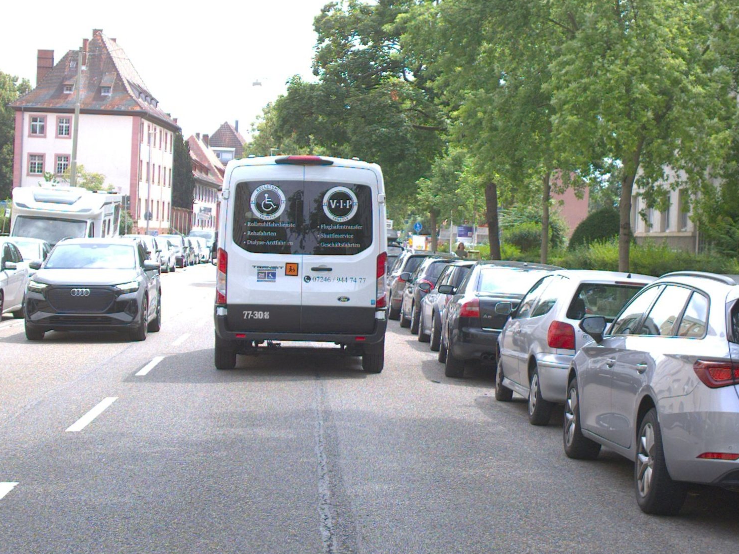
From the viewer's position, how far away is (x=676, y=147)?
34.1 meters

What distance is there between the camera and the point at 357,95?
5929 cm

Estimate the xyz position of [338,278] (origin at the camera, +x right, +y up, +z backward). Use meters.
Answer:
(-0.34, -0.02, -18.92)

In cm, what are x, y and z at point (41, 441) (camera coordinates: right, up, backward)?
(-250, -125, -1308)

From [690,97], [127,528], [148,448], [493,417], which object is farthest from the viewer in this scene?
[690,97]

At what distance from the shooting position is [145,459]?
478 inches

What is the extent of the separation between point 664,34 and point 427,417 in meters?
20.1

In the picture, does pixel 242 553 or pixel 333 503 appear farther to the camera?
pixel 333 503

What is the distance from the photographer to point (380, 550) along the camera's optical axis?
852cm

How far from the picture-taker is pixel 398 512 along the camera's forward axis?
975 centimetres

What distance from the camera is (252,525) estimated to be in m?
9.16

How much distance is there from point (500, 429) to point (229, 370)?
6.73 m

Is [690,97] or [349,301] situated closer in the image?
[349,301]

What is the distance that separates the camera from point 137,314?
26.8 metres

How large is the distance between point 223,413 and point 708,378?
6551 millimetres

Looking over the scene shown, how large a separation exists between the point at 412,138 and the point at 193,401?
41820mm

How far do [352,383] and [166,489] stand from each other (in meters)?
8.34

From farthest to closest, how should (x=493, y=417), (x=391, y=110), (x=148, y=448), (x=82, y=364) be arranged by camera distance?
(x=391, y=110), (x=82, y=364), (x=493, y=417), (x=148, y=448)

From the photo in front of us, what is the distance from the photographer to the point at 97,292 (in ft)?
87.1

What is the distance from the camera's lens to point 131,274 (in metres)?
27.3

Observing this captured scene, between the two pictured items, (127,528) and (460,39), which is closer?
(127,528)

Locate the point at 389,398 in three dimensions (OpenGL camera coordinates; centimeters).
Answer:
(20, -122, -1739)

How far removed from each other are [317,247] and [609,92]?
15938mm
